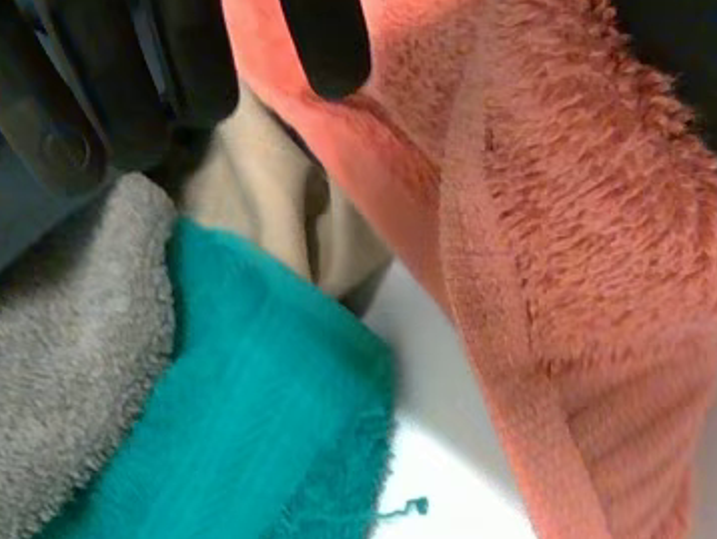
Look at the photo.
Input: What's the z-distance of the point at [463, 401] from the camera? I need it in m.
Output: About 0.207 m
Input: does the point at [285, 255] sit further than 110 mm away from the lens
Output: Yes
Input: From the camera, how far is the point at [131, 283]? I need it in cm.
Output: About 26.4 cm
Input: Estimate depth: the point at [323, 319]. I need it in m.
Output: About 0.227 m
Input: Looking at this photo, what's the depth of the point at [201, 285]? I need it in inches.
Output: About 10.6 in
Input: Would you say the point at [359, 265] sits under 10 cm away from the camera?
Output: No
